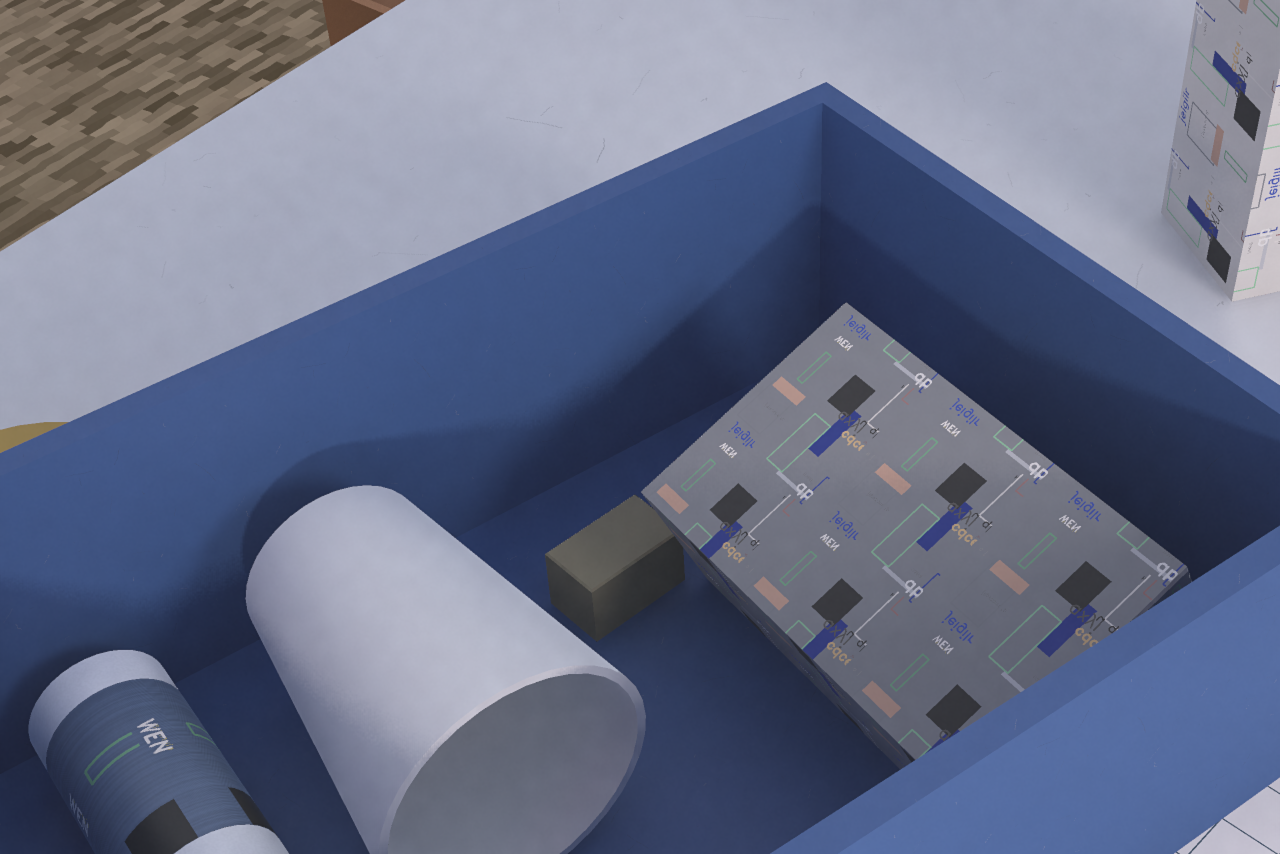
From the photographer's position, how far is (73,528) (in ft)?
1.926

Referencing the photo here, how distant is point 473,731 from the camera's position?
2.014 ft

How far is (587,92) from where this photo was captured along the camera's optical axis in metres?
0.914

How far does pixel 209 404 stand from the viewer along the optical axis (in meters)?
0.592

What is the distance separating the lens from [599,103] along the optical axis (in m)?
0.906

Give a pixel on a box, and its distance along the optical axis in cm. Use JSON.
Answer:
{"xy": [902, 539], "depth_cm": 57.7}

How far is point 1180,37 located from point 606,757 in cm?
52.2

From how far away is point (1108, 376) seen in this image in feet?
2.003

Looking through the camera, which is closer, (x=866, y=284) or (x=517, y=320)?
(x=517, y=320)

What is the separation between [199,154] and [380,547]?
0.377 m

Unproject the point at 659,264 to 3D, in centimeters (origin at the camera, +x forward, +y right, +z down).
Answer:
(67.8, 0.7, -5.8)

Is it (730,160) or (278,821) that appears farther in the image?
(730,160)

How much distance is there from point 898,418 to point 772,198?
129mm

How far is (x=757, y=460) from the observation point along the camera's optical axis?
0.612 m

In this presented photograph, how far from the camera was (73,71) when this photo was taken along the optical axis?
8.852 ft

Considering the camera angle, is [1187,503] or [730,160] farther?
[730,160]

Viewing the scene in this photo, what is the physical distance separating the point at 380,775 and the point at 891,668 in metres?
0.151

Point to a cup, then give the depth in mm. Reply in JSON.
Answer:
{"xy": [421, 666], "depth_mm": 537}

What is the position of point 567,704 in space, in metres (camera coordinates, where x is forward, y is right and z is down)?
(0.597, -0.023, 0.087)
